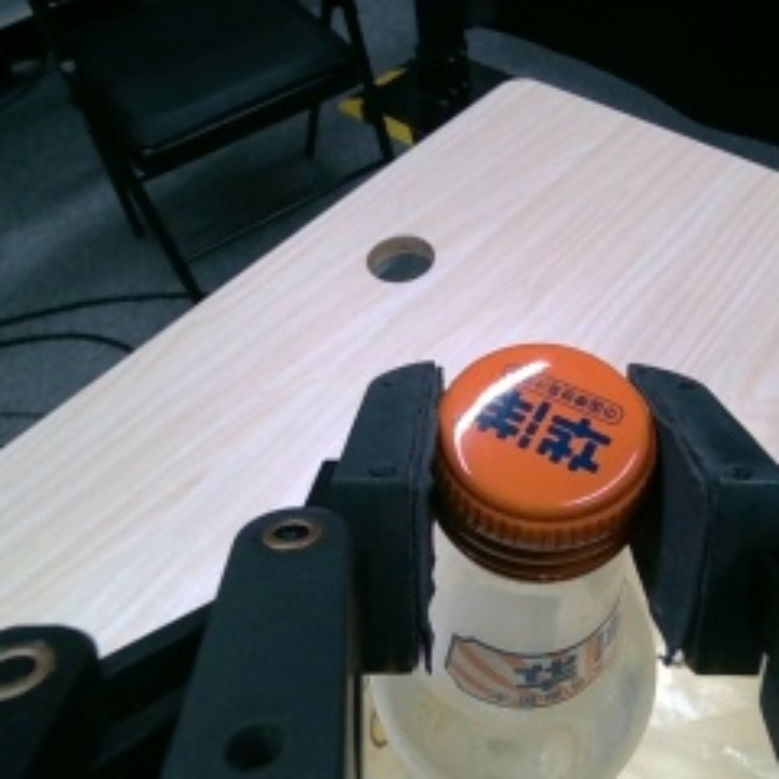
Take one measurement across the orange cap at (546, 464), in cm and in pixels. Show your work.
True span ≈ 3.3 cm
Endpoints: (546, 345), (546, 579)
Apparent span = 579 - 345 = 234 px
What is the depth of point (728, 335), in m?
0.456
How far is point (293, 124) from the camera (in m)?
1.709
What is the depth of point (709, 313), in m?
0.469
